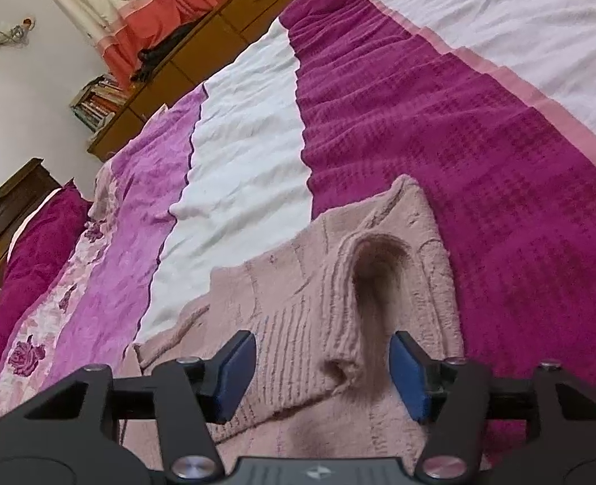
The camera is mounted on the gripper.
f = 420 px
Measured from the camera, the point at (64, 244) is 1248 mm away.
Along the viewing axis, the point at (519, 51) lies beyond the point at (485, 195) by 48 mm.
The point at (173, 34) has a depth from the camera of 2168 mm.
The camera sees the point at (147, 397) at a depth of 85 mm.
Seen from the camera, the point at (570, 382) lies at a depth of 74 mm.
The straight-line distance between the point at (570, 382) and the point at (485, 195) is 148 mm.
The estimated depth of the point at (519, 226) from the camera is 177 mm.
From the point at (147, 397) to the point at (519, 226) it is 169 mm.
